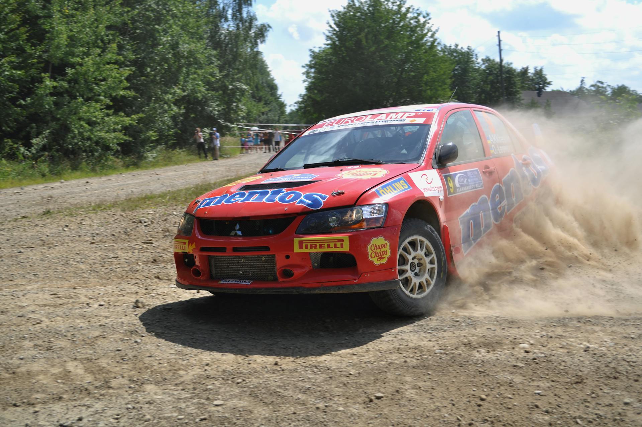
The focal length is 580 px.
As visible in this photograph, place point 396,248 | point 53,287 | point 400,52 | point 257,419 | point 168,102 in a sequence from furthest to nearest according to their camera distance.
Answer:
point 400,52 → point 168,102 → point 53,287 → point 396,248 → point 257,419

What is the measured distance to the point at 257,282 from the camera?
438cm

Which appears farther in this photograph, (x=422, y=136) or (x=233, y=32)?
(x=233, y=32)

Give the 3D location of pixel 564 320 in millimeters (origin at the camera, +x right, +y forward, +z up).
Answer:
(1860, 4434, -815)

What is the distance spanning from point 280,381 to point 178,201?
8963 millimetres

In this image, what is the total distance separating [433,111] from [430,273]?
182 centimetres

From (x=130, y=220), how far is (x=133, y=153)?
698 inches

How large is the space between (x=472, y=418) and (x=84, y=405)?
202 centimetres

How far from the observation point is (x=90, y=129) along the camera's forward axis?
22.7 metres

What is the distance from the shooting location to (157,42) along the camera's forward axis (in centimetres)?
2811

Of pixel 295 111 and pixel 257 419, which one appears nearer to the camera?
pixel 257 419

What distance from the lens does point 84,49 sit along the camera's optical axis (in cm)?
2219

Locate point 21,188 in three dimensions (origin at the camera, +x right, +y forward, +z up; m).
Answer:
(-8.94, 17.30, 0.75)

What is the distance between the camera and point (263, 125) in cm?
4150

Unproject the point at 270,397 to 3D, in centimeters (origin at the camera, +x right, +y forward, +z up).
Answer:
(-27, 315, -100)

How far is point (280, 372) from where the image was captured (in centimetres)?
355

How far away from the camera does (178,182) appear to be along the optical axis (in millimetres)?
17625

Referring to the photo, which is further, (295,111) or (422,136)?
(295,111)

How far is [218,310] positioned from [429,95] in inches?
1484

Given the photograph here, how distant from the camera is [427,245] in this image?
4734 millimetres

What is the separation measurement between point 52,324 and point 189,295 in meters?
1.40

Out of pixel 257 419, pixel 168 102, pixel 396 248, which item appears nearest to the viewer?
pixel 257 419

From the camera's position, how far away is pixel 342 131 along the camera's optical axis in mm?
5848
